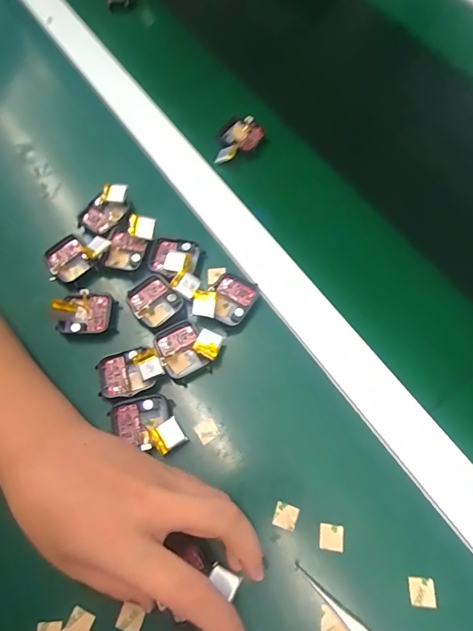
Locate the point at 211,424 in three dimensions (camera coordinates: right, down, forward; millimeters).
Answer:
(-19, 83, 301)

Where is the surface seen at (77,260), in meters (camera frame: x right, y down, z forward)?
(-0.141, -0.049, 0.352)

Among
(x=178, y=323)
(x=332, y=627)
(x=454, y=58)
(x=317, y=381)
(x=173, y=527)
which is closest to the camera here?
(x=173, y=527)

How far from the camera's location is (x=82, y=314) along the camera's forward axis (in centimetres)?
33.5

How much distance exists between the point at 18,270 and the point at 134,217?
4.86 inches

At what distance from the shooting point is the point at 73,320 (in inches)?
12.92

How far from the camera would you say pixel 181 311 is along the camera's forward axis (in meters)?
0.328

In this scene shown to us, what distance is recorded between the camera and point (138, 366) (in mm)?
303

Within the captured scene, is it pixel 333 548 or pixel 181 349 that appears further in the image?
pixel 181 349

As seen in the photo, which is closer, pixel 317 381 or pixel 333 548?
pixel 333 548

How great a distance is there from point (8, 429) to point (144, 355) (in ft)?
0.329

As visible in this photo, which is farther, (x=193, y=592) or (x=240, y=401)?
(x=240, y=401)

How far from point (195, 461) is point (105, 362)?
104 millimetres

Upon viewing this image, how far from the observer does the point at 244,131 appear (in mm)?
409

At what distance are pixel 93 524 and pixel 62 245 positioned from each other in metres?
0.239

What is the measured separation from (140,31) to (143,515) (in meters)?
0.626

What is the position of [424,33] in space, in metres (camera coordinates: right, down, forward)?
(0.337, -0.507, 0.715)

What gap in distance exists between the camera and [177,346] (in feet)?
1.043

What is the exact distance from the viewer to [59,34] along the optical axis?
51.5 centimetres

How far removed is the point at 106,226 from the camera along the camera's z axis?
36.3 centimetres

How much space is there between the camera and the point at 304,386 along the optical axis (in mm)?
597

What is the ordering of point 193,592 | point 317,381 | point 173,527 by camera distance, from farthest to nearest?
point 317,381
point 173,527
point 193,592

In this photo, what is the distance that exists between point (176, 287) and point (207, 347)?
0.196ft
